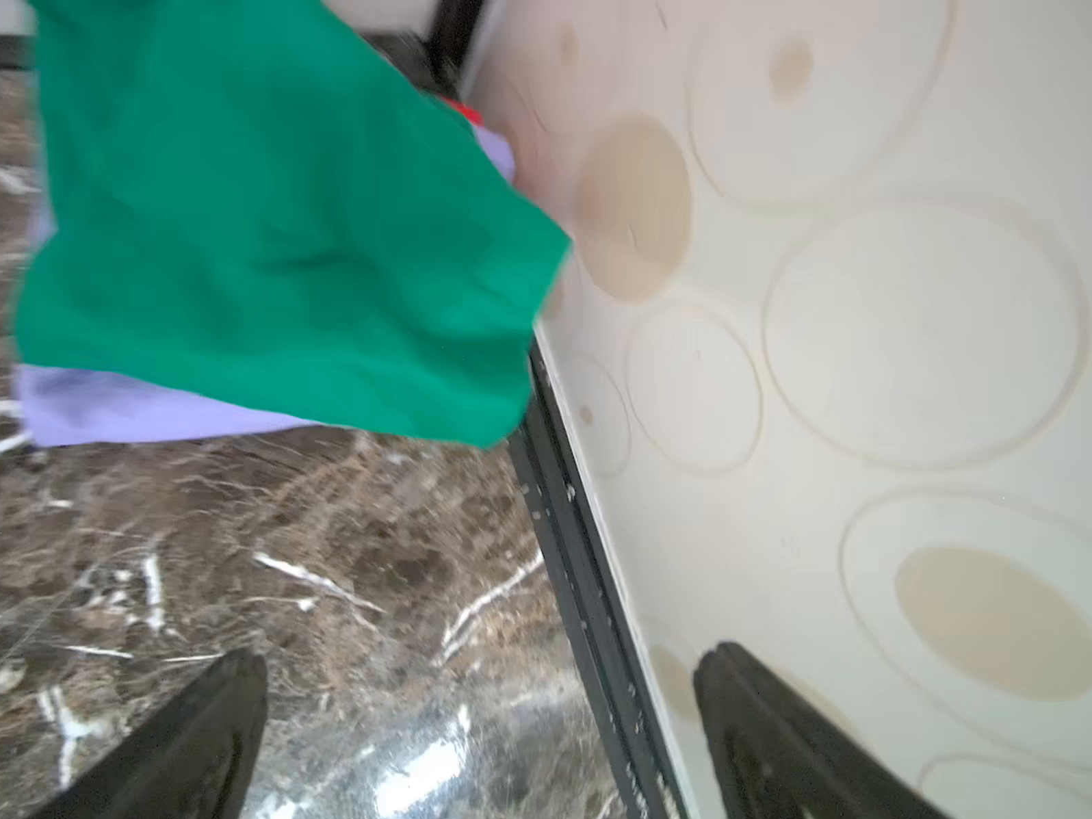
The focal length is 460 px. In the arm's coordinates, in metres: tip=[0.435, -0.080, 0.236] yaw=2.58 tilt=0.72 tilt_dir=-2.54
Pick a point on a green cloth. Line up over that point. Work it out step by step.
Green cloth: pixel (295, 254)
Spot straight below the gripper: (372, 553)
Gap right in the picture: about -0.053 m
Gap up in the picture: about 0.141 m
Picture right, in the arm's axes = (cos(yaw), sin(yaw)) = (cos(2.58), sin(2.58)) = (-0.846, 0.533)
Picture up, in the arm's axes = (-sin(yaw), cos(yaw)) = (-0.533, -0.846)
Move = gap right * picture right + gap up * picture up = -0.053 * (-0.846, 0.533) + 0.141 * (-0.533, -0.846) = (-0.030, -0.148) m
Goal = tip + move = (0.435, -0.080) + (-0.030, -0.148) = (0.405, -0.228) m
Length of the move = sqrt((-0.030)^2 + (-0.148)^2) = 0.151 m
Lined up before the move (within 0.02 m)? 0.151 >= 0.02, so no
